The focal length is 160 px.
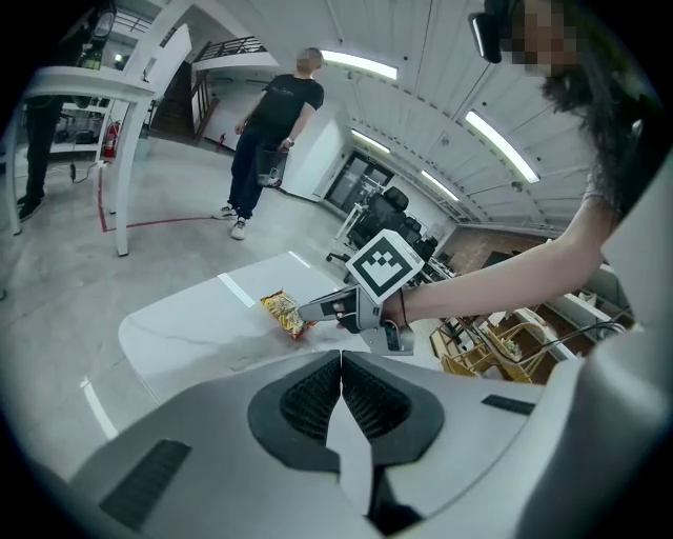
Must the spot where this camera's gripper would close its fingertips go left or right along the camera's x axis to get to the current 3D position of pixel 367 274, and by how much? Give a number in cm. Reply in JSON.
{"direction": "right", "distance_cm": 2.6}

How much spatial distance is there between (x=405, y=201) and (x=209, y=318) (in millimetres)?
2144

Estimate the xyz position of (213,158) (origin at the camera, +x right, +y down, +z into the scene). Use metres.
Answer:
(-2.464, -2.263, 2.251)

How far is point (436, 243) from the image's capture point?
9.919ft

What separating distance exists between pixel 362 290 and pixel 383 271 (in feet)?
0.109

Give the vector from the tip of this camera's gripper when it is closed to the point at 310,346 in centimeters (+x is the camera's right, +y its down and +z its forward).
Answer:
(-6.0, 8.4, 16.6)

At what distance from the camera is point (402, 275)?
0.553ft

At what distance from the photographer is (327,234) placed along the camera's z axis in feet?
9.432

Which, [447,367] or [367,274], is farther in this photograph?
[447,367]

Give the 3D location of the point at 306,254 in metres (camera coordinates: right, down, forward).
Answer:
(-0.346, -0.199, 1.676)

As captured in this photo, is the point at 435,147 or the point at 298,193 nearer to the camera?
the point at 435,147

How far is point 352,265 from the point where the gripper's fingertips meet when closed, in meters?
0.102

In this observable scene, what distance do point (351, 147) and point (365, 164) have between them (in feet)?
2.805

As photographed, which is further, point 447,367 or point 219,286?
point 447,367

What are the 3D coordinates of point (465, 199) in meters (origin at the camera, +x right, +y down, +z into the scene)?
(3.441, -1.999, 3.429)

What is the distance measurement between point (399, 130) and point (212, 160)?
13.487 feet

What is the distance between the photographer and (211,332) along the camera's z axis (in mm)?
184

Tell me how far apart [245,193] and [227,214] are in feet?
0.994

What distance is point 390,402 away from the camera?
0.061 metres

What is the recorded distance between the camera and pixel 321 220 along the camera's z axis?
3.502m

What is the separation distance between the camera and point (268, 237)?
1490 mm

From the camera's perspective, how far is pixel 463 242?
4.014 metres

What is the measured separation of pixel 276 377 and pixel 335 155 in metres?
5.915

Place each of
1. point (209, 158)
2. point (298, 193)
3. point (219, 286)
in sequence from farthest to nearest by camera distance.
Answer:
point (298, 193) → point (209, 158) → point (219, 286)

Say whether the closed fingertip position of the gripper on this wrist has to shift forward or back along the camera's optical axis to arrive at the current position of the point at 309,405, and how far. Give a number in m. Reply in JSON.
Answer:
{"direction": "back", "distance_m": 0.042}

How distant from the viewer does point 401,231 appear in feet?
8.760

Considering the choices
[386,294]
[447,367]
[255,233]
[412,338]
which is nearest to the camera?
[386,294]
